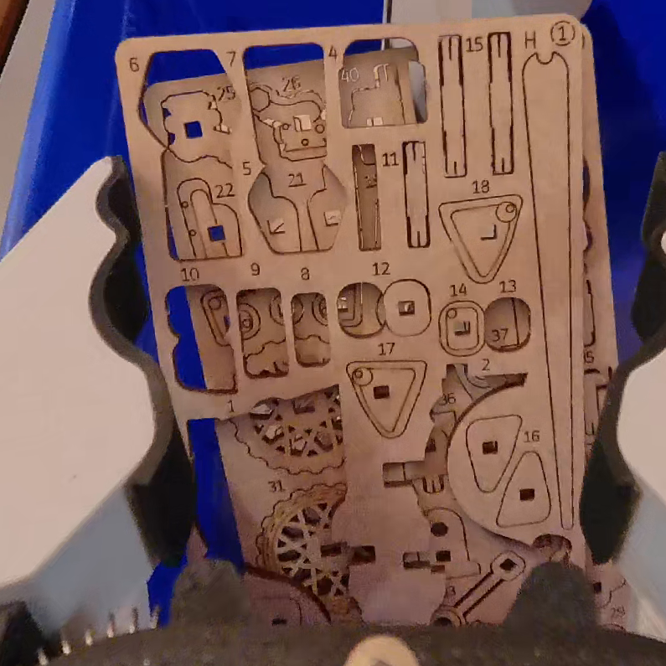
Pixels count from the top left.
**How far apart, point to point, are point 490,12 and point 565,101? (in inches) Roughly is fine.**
~3 inches

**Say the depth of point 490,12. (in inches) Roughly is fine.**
~7 inches

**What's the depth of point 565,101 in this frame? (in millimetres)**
~108 millimetres

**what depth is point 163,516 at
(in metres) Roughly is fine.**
~0.08 metres

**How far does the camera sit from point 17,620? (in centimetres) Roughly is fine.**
~7 centimetres

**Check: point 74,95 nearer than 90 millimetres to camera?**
No

